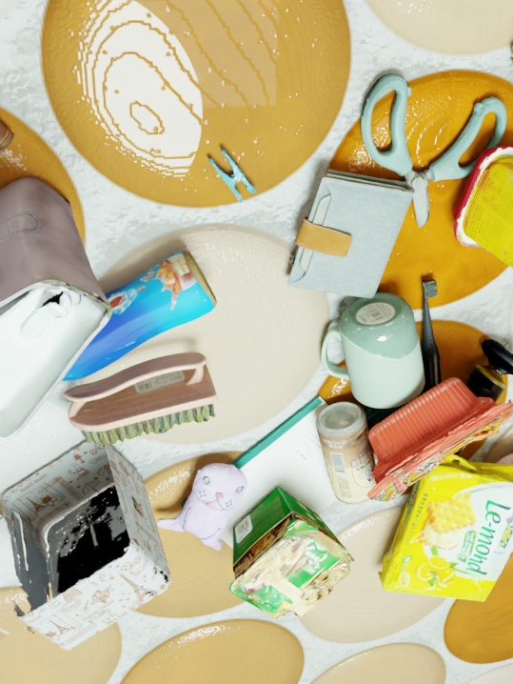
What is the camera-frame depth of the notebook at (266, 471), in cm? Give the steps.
Edges: (158, 524), (371, 451)
Actual span parallel to the image plane ≈ 27.2 cm
Span in pixels = √((371 − 158)² + (524 − 451)²) = 225 px
Focal length ≈ 870 px
Depth = focal length × actual span / span in pixels = 870 × 27.2 / 225 = 105.2 cm
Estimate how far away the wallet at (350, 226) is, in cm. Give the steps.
Edges: (371, 177), (326, 293)
Actual span parallel to the image plane ≈ 12.5 cm
Span in pixels = √((371 − 326)² + (293 − 177)²) = 124 px
Depth = focal length × actual span / span in pixels = 870 × 12.5 / 124 = 87.7 cm
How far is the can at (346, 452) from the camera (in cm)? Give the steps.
Edges: (337, 402), (360, 502)
Actual span parallel to the image plane ≈ 12.1 cm
Span in pixels = √((360 − 337)² + (502 − 402)²) = 103 px
Depth = focal length × actual span / span in pixels = 870 × 12.1 / 103 = 102.2 cm
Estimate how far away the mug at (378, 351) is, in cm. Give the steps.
Edges: (378, 292), (378, 409)
Actual span parallel to the image plane ≈ 12.7 cm
Span in pixels = 409 − 292 = 117 px
Depth = focal length × actual span / span in pixels = 870 × 12.7 / 117 = 94.4 cm
